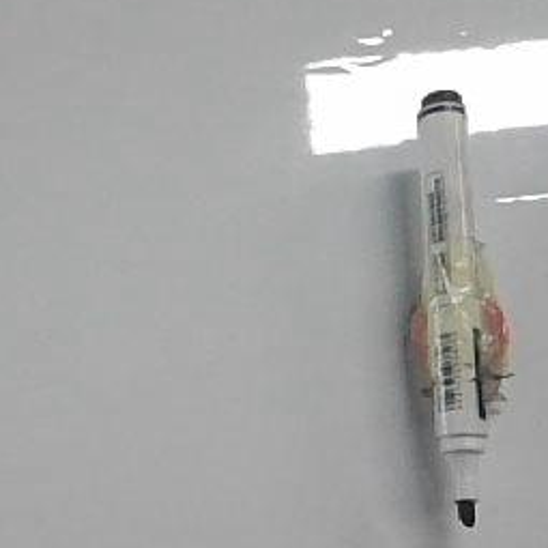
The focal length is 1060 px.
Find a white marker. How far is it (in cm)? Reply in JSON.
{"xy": [458, 332], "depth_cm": 31.5}
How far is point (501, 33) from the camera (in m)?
0.369
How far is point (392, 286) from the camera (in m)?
0.345
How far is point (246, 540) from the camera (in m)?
0.325
